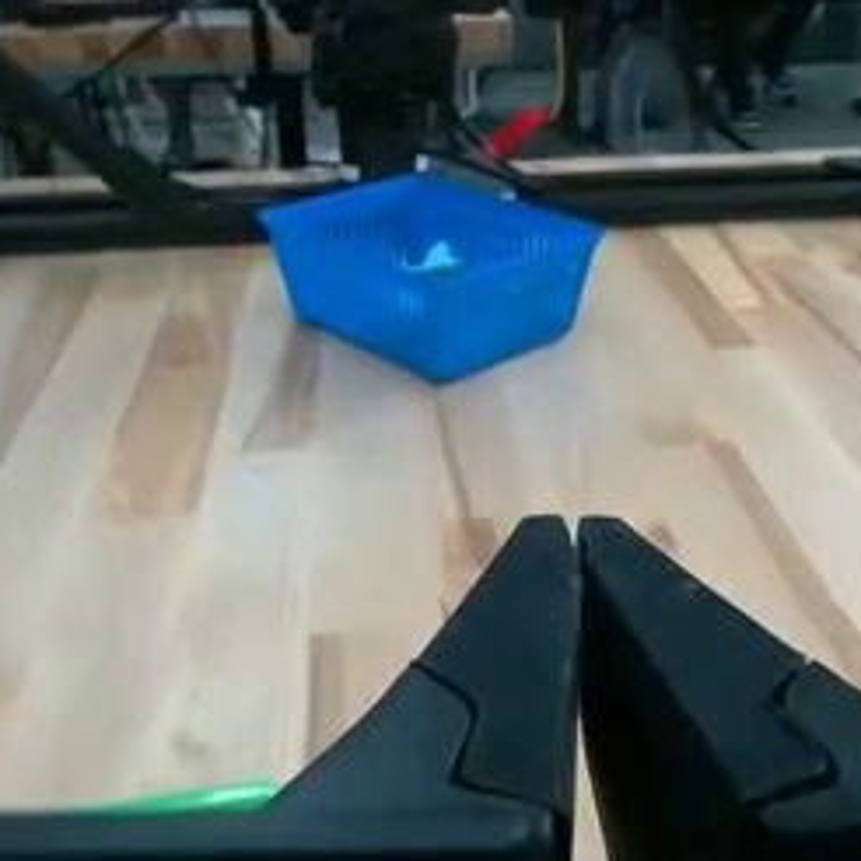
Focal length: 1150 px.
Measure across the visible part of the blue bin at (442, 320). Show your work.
Actual size ≈ 16.5 cm
Edges: (263, 226), (571, 320)
Apparent size = √((571 - 263)² + (320 - 226)²) = 322 px
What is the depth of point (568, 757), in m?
0.064
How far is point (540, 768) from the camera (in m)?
0.062
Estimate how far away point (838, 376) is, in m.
0.544
